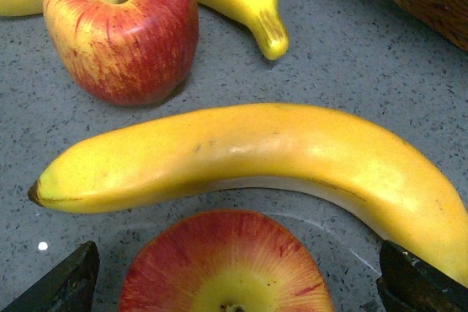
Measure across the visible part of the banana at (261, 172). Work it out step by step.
Physical size: about 15.7 cm
Opposite edges: (88, 139), (466, 211)
Size in pixels = sqrt((466 - 88)^2 + (211 - 139)^2) = 385 px
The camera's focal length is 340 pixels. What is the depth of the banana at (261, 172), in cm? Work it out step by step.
Distance = focal length * physical size / size in pixels = 340 * 15.7 / 385 = 13.9 cm
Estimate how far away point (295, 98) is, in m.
0.186
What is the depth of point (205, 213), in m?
0.103
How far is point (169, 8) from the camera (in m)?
0.135
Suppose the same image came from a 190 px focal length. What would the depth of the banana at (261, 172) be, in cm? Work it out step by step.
Distance = focal length * physical size / size in pixels = 190 * 15.7 / 385 = 7.7 cm
